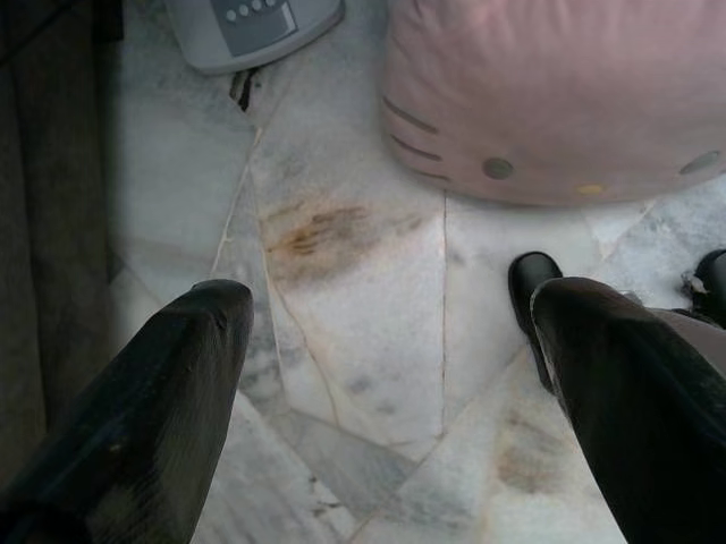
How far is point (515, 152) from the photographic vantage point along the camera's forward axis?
1.340ft

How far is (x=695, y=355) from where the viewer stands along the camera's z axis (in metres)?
0.065

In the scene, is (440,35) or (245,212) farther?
(245,212)

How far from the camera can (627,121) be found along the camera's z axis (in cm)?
35.1

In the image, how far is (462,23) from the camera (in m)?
0.322

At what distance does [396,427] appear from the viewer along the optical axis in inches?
24.71

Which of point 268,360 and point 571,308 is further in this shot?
point 268,360

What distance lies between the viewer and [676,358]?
0.064 metres

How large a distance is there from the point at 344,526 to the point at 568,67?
24.34 inches

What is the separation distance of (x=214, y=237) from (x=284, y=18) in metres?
0.303

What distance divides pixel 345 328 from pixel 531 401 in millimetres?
266

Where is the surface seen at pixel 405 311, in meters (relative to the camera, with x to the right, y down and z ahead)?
(0.054, 0.055, 0.621)

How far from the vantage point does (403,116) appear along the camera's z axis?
46.6cm

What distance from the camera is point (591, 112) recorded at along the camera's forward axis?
348mm

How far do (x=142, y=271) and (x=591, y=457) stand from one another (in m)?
0.675

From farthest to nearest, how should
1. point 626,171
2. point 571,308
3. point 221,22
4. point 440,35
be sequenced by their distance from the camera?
1. point 221,22
2. point 626,171
3. point 440,35
4. point 571,308

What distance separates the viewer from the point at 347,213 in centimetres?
62.9

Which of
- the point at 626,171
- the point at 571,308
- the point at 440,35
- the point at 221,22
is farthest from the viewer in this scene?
the point at 221,22

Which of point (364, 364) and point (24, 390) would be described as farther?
point (364, 364)

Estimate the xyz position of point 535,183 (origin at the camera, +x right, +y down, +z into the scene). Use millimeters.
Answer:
(169, -86, 454)

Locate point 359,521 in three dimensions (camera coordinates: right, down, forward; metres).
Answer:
(-0.009, 0.350, 0.637)

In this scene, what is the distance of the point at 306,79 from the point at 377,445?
0.513 metres

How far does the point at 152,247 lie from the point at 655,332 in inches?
26.69
